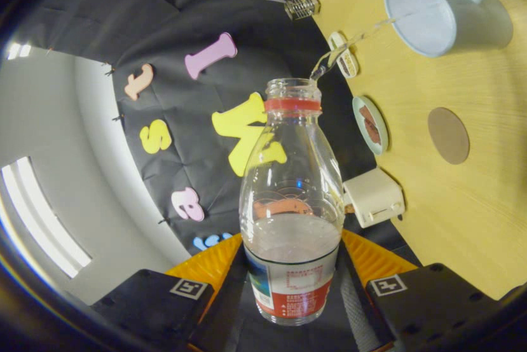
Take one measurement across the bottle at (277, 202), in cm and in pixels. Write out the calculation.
Actual size ≈ 5.5 cm
Edges: (239, 206), (341, 196)
Size in pixels = √((341 − 239)² + (206 − 196)²) = 102 px
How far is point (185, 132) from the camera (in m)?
1.015
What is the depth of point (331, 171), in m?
0.108
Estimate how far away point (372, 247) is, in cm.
10.5
